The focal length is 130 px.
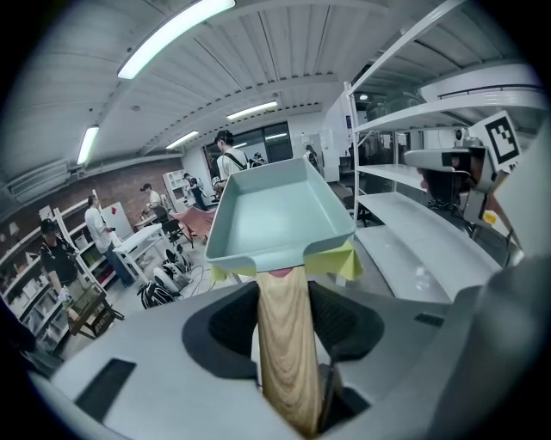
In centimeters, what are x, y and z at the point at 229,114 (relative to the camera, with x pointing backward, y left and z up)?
(-241.8, 110.0, 243.3)

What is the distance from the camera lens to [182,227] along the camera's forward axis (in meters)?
2.63

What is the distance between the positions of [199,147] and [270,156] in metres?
2.89

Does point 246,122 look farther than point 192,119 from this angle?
Yes

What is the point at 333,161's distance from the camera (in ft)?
12.57

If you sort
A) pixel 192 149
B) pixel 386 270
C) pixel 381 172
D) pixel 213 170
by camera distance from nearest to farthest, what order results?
pixel 381 172 < pixel 386 270 < pixel 213 170 < pixel 192 149

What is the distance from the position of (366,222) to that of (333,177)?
2582mm

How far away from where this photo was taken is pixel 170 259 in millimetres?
1600

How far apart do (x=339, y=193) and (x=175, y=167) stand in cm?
582.9

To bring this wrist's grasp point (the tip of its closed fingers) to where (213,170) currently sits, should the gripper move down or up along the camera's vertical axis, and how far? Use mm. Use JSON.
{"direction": "up", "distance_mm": 822}

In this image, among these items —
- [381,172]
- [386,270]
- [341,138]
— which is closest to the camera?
[381,172]

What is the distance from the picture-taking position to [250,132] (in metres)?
4.28

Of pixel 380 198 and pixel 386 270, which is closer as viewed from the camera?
pixel 386 270

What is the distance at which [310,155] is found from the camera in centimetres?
340.7

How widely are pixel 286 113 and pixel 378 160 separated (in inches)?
137.85

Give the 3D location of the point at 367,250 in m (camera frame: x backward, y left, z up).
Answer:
(-1.336, -1.061, -0.364)

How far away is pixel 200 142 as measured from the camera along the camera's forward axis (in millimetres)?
4201

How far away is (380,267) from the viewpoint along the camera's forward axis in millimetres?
1063

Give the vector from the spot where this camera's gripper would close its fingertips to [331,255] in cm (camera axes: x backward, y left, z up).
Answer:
(-49.0, -26.1, -12.4)

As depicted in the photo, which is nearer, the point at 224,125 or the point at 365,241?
the point at 365,241

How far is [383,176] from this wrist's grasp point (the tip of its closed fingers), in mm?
1217

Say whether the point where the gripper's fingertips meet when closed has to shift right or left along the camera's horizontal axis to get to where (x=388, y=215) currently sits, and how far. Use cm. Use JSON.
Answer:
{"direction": "right", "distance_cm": 100.9}

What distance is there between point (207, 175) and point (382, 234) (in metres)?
5.76

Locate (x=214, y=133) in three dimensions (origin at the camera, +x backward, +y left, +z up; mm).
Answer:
(-4088, 2341, 3250)

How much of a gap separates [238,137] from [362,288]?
5571 millimetres

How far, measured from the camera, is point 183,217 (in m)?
1.94

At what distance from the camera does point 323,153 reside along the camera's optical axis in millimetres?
3765
